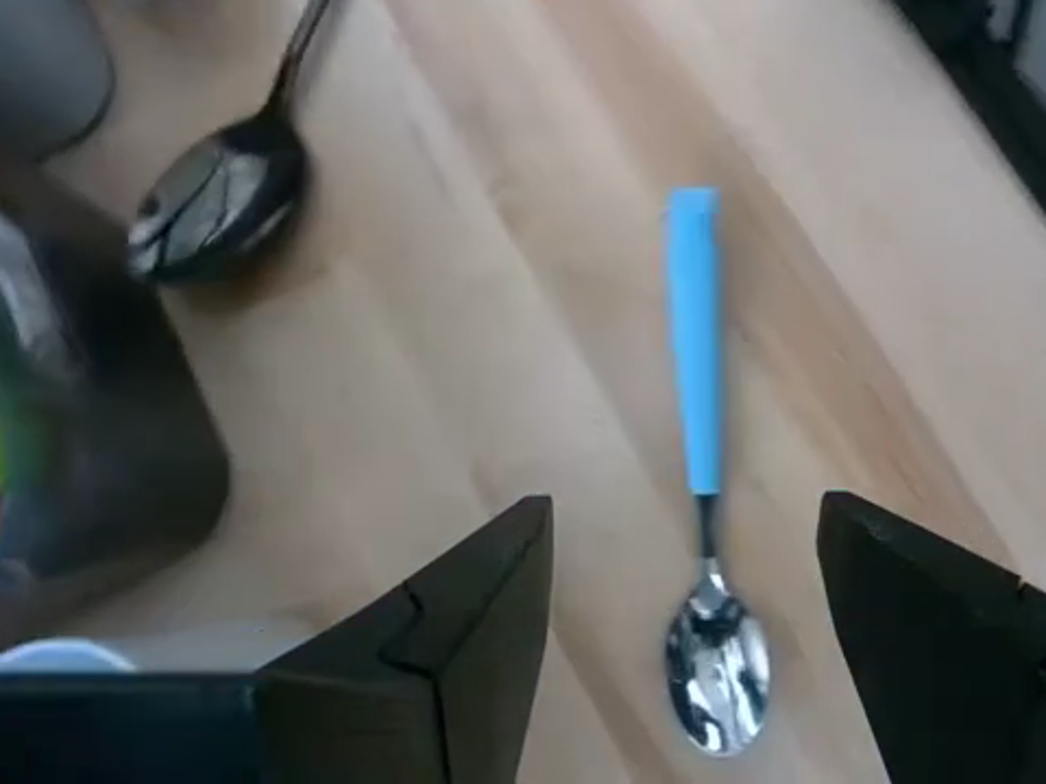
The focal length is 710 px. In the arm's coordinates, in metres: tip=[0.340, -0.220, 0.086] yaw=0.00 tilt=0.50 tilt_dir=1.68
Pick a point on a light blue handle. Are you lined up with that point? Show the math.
Light blue handle: pixel (698, 414)
Spot straight below the gripper: (680, 513)
Error right in the image ≈ 0.006 m
Error up in the image ≈ 0.028 m
Image right, in the arm's axes = (cos(yaw), sin(yaw)) = (cos(0.00), sin(0.00)) = (1.000, 0.000)
Image up, in the arm's axes = (-sin(yaw), cos(yaw)) = (0.000, 1.000)
Move = error right × image right + error up × image up = 0.006 × (1.000, 0.000) + 0.028 × (0.000, 1.000) = (0.006, 0.028) m
Goal = tip + move = (0.340, -0.220) + (0.006, 0.028) = (0.346, -0.192) m
Length of the move = √(0.006² + 0.028²) = 0.029 m
Lined up (within 0.02 m)? 0.029 ≥ 0.02, so no
